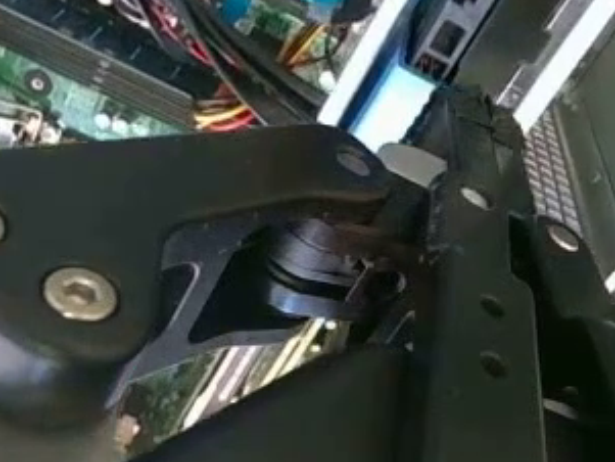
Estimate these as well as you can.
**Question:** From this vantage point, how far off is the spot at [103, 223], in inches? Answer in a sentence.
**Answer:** The distance from the camera to the spot at [103, 223] is 3.3 inches.

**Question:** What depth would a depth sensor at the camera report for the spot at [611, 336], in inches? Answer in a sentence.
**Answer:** Looking through the camera, the spot at [611, 336] is about 3.7 inches away.

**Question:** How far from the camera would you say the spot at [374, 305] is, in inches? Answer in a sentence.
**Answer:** The picture puts the spot at [374, 305] at a depth of 4.3 inches.

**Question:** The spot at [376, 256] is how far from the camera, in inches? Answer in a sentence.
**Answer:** From the lens, the spot at [376, 256] is about 4.3 inches away.

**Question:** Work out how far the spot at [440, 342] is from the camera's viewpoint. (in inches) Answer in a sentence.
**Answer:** From where the picture was taken, the spot at [440, 342] is about 3.2 inches away.

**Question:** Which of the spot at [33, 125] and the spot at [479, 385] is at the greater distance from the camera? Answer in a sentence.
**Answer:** Between the spot at [33, 125] and the spot at [479, 385], the object deeper in the scene is the spot at [33, 125].

